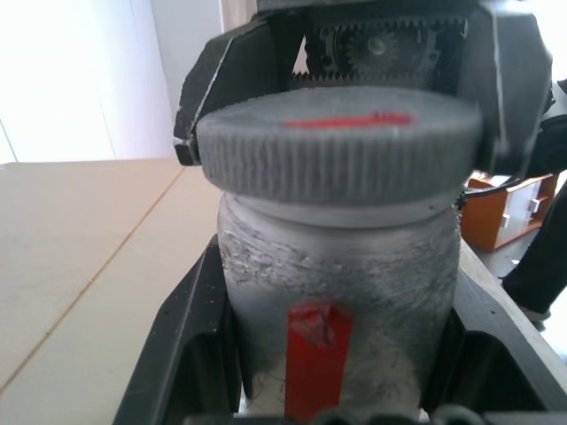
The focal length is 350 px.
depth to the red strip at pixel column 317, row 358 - 6 centimetres.
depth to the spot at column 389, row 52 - 10 centimetres.
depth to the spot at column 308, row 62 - 11 centimetres.
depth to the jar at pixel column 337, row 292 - 5 centimetres.
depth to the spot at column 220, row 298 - 6 centimetres.
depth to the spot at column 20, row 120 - 79 centimetres.
